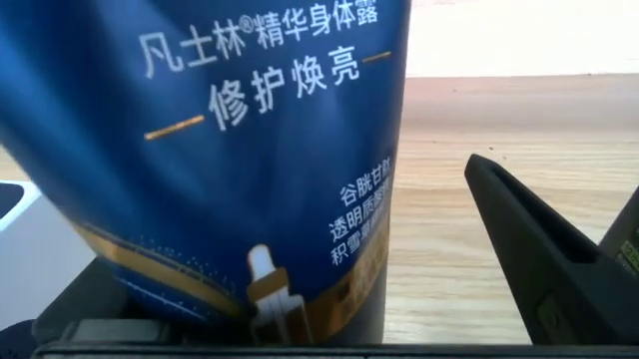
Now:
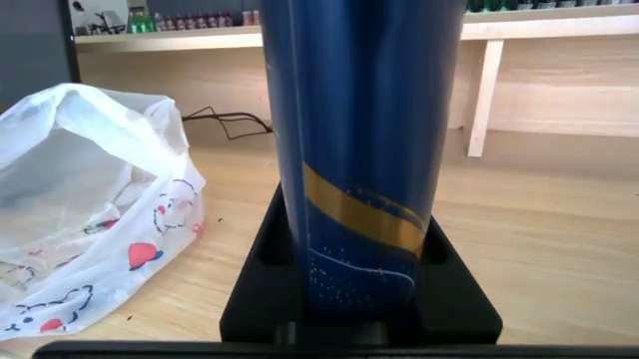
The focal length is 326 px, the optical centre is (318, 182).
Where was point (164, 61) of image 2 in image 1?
out of view
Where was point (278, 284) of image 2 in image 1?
on the gripper
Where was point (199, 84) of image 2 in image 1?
out of view
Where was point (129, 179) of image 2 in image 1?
out of view
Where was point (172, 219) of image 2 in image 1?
out of view
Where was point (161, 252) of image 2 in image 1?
out of view
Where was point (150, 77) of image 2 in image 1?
out of view
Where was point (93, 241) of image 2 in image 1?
out of view
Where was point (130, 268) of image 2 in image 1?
out of view
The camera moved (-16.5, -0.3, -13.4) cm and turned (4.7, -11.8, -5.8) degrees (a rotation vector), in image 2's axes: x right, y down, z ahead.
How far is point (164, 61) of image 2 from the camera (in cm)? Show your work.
Match in image 1: out of view, so can't triangulate
Depth ≈ 65.6 cm
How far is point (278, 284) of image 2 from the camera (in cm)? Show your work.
Match in image 1: it moves with the camera, so can't triangulate
Depth ≈ 7.2 cm
